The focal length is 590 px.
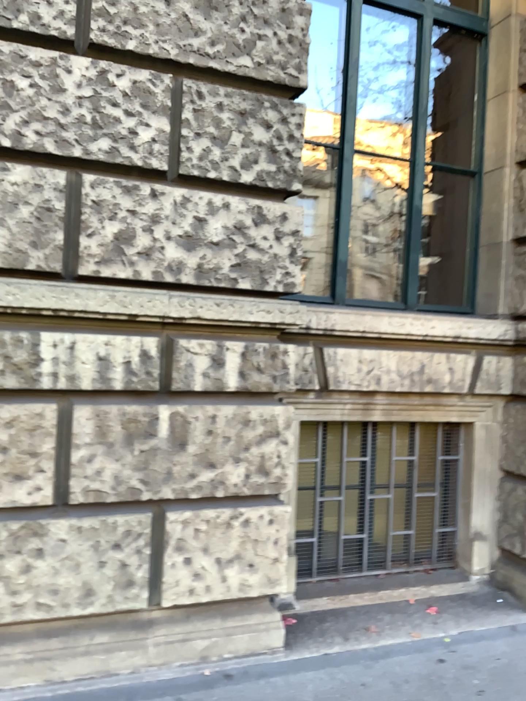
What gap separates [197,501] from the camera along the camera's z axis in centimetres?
281

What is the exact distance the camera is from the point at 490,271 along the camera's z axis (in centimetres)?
397

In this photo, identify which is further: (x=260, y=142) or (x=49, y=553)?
(x=260, y=142)

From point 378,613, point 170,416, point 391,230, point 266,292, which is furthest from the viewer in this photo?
point 391,230

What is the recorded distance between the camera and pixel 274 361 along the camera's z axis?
9.78 feet

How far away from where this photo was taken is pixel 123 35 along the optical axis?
2637mm

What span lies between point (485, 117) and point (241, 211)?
2.15 m

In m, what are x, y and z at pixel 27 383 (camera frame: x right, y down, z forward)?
(-1.02, 0.18, 2.54)

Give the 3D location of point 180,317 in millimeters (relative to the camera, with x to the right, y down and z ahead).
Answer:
(-379, -118, 2742)

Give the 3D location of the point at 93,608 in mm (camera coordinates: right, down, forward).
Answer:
(-773, 1215, 2686)

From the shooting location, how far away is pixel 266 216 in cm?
292

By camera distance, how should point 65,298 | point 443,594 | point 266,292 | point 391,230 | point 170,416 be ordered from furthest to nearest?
point 391,230 > point 443,594 > point 266,292 > point 170,416 > point 65,298

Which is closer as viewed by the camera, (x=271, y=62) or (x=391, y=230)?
(x=271, y=62)

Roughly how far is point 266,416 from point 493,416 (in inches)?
68.9

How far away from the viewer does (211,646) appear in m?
2.81

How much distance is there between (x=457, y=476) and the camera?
156 inches

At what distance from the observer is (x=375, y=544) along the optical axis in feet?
12.4

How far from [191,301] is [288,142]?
950mm

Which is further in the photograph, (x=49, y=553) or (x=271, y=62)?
(x=271, y=62)

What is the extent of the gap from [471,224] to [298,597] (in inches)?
105

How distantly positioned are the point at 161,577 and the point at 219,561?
282mm

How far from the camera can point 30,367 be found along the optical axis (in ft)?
8.32

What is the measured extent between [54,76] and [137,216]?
68cm
